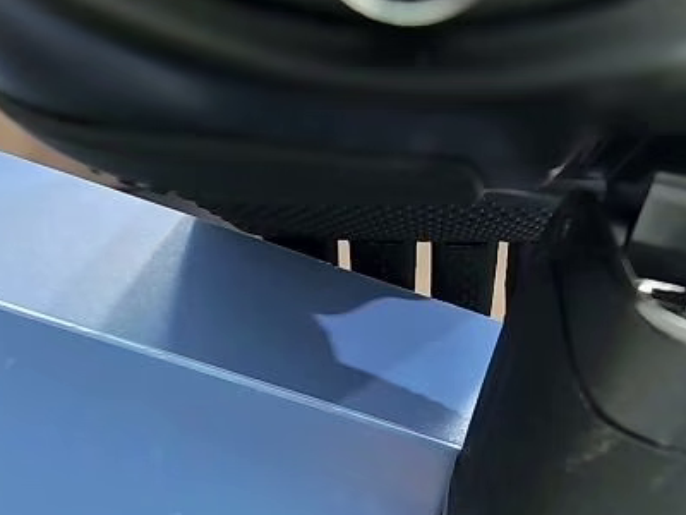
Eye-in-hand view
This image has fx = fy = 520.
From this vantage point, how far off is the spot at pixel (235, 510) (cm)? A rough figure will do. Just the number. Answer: 10
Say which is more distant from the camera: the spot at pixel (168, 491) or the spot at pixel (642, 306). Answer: spot at pixel (168, 491)
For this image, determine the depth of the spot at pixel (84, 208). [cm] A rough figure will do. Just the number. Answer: 10
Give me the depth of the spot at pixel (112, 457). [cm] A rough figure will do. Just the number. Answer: 10
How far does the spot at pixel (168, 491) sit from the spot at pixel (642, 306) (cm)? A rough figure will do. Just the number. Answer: 9
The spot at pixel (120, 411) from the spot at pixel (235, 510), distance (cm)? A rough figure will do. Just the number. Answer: 3
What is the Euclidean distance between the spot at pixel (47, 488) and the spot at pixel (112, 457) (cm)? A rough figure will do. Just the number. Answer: 2
